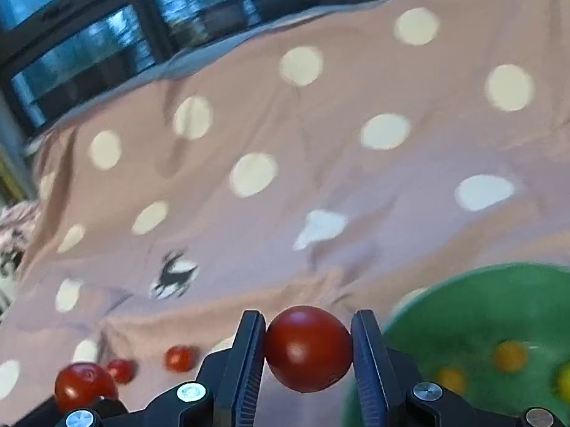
I'd like to know the width of the red tomato @ <305, 346>. [mm]
27 millimetres
How far is the red tomato @ <305, 346> to the green bowl @ <564, 313>, in mm?
210 millimetres
closest to cam between the spotted cloth and the green bowl?
the green bowl
